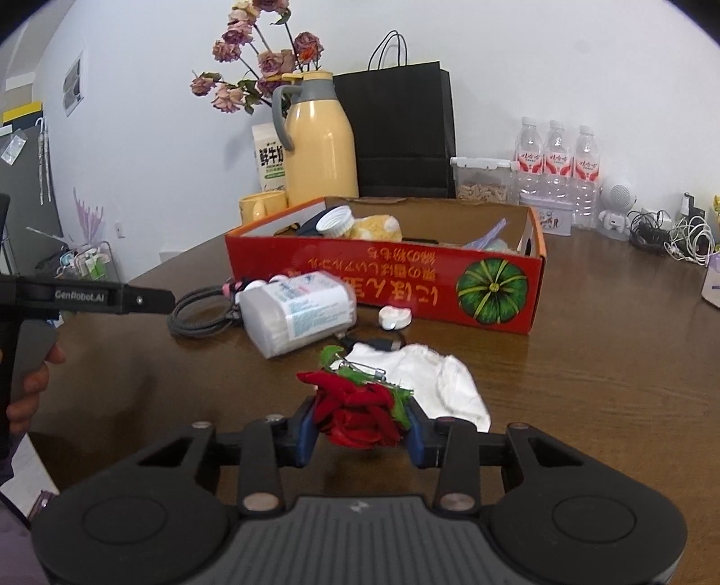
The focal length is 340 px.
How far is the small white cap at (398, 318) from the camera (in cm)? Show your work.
Real size: about 2.9 cm
Edges: (378, 318), (411, 318)
Apparent size = 411 - 378 = 33 px
Distance from the camera = focal length * real size / apparent size = 340 * 2.9 / 33 = 29.9 cm
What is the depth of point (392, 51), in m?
0.58
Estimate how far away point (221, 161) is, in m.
0.92
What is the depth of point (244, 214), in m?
0.59
